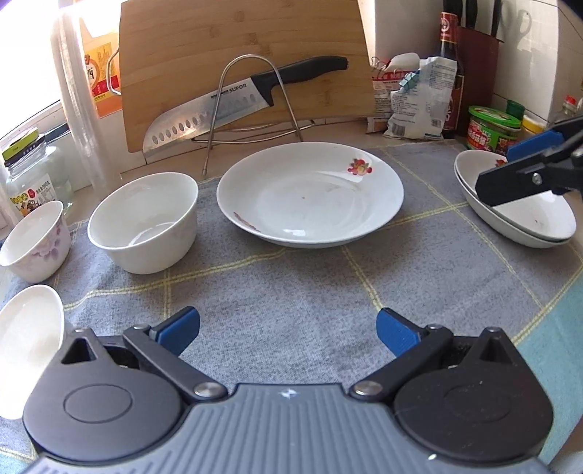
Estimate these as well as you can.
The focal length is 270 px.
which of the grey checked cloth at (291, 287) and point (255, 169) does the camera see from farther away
Point (255, 169)
